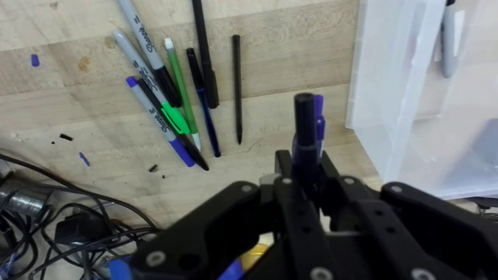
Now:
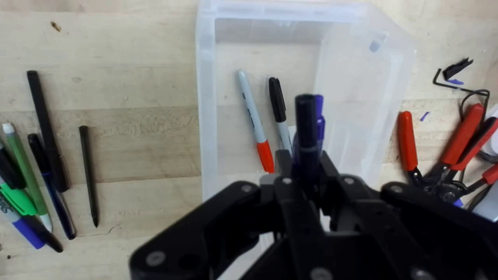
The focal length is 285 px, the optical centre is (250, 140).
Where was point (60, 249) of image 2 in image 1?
[207, 168]
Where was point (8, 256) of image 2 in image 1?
[163, 176]
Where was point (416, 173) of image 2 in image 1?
out of view
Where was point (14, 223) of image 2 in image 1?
[171, 142]
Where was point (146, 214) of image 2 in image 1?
[285, 130]
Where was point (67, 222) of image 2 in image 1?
[215, 140]
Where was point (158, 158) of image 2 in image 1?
[303, 66]
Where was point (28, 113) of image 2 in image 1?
[185, 26]
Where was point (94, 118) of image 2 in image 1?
[246, 24]
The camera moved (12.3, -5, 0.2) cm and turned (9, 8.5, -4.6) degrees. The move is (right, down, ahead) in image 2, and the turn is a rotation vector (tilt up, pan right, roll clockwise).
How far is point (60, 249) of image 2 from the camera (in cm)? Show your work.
In image 1: (207, 168)
Lens distortion: small
With the camera's turn undone = (207, 168) rotated by (-9, -8.5, 4.6) degrees = (156, 211)
Shift in x = 156 - 60 = 96 px
Pixels from centre = 156 - 250 = -94 px
Depth = (focal length · move right - pixels from centre · move ahead) / shift = (285 · 12.3 - (-94) · 0.2) / 96 = (3505.5 - (-18.8)) / 96 = 3524.3 / 96 = 36.7 cm
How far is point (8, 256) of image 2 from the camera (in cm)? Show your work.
In image 1: (163, 176)
Lens distortion: small
With the camera's turn undone = (163, 176) rotated by (-9, -8.5, 4.6) degrees = (106, 217)
Shift in x = 106 - 8 = 98 px
Pixels from centre = 106 - 250 = -144 px
Depth = (focal length · move right - pixels from centre · move ahead) / shift = (285 · 12.3 - (-144) · 0.2) / 98 = (3505.5 - (-28.8)) / 98 = 3534.3 / 98 = 36.1 cm
